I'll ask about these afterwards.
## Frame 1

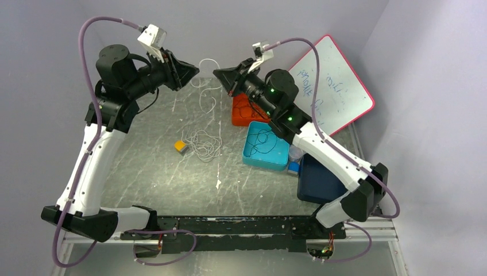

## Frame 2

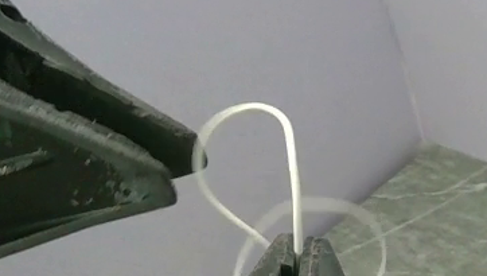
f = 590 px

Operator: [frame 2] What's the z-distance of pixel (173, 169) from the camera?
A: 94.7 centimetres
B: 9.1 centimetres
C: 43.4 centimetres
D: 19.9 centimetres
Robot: D: 19.9 centimetres
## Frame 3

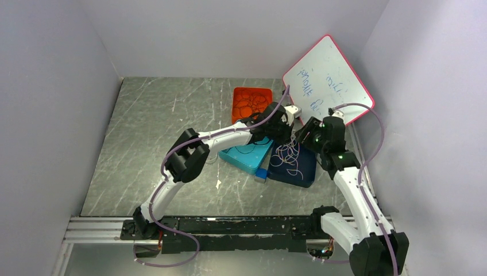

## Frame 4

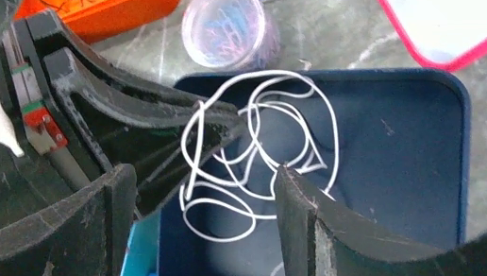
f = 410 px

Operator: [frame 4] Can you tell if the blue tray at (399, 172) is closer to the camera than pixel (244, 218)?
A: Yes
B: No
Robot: A: Yes
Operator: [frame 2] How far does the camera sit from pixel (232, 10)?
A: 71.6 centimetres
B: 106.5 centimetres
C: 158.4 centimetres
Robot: A: 71.6 centimetres
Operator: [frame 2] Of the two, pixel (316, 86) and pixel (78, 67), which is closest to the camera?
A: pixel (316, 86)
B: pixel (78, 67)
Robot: B: pixel (78, 67)
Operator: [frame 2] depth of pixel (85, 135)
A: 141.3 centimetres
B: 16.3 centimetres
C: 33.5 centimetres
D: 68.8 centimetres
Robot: B: 16.3 centimetres
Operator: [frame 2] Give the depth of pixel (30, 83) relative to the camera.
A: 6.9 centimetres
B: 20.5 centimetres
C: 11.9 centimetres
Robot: B: 20.5 centimetres
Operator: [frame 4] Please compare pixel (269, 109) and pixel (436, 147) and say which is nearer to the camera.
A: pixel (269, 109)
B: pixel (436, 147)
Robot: B: pixel (436, 147)
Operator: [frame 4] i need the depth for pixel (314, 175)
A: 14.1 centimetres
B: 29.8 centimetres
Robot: B: 29.8 centimetres
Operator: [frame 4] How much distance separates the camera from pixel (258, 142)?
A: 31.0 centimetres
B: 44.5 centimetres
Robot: A: 31.0 centimetres
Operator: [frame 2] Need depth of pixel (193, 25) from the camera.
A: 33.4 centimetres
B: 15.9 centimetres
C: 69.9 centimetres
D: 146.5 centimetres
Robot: C: 69.9 centimetres
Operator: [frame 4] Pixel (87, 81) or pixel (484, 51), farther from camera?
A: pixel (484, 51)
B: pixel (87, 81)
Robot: A: pixel (484, 51)
